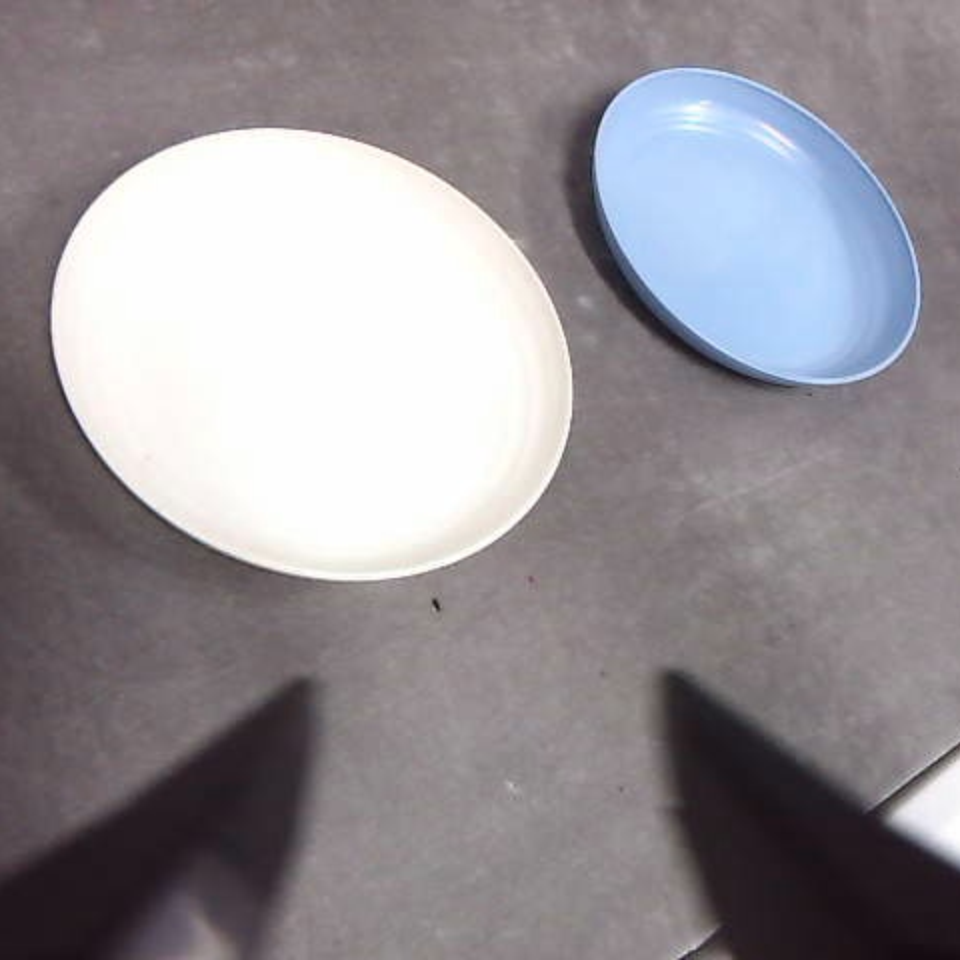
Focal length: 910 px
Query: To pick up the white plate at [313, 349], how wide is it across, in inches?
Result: Best guess: 7.9 inches.
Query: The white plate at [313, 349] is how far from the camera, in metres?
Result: I'd estimate 0.374 metres.
